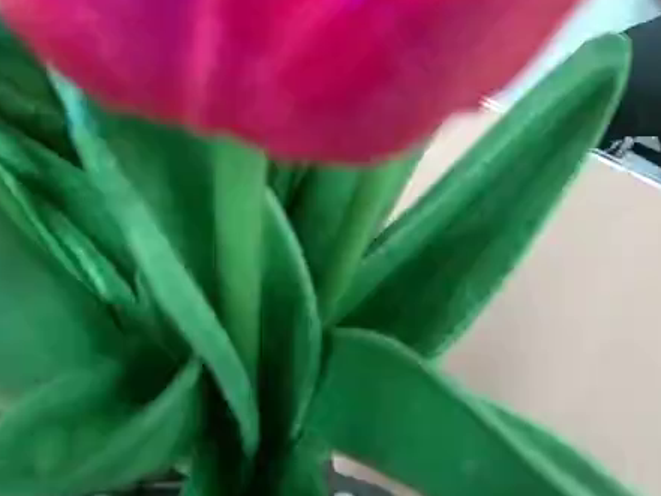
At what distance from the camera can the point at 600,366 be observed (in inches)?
19.58

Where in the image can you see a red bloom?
(290, 6)

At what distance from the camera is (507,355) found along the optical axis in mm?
499

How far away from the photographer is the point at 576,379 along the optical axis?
49.2 centimetres

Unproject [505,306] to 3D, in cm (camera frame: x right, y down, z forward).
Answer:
(15.1, 5.1, 51.7)

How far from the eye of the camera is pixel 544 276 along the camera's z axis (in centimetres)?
53.0

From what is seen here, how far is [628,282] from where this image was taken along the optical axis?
52.9 cm

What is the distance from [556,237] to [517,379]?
5.50 inches

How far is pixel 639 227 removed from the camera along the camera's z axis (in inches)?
21.66

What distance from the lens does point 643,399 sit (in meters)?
0.49

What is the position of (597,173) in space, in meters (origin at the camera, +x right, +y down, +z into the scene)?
(0.252, -0.071, 0.572)

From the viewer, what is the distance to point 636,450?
0.47 meters
